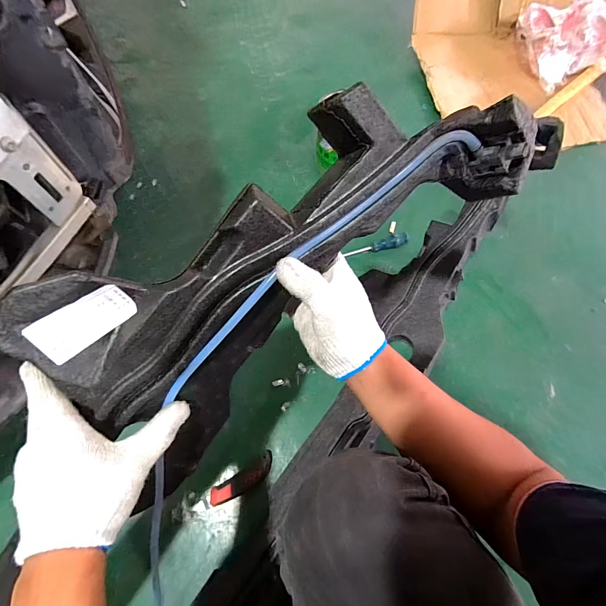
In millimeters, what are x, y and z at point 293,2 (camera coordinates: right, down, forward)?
(-32, -1103, 1218)

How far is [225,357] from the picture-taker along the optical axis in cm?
34.7

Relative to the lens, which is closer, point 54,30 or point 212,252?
point 212,252

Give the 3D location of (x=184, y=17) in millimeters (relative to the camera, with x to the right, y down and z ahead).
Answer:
(-427, -1032, 1213)

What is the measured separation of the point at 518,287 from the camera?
0.783m

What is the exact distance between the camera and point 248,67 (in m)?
1.098

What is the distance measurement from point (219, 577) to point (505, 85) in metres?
1.494

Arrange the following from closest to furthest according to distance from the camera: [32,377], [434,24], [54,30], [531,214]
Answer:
[32,377]
[54,30]
[531,214]
[434,24]

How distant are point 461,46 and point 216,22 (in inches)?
33.75

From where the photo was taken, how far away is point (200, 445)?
377mm

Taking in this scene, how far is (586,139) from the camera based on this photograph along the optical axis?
3.202 ft

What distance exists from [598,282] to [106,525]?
105.6 centimetres

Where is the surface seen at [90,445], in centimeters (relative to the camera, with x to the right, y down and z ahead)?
(-18.4, 12.4, 28.8)

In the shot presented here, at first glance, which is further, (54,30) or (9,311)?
(54,30)

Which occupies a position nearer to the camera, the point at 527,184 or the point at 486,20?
the point at 527,184

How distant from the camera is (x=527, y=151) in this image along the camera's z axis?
0.889 ft

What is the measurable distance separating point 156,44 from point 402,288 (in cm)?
122.9

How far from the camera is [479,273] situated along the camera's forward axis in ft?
2.658

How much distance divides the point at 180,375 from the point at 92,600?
0.576 feet

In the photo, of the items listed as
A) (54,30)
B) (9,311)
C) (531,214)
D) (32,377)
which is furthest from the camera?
(531,214)

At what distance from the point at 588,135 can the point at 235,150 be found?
1068 mm

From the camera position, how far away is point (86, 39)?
0.844 m

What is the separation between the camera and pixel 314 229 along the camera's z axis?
300mm
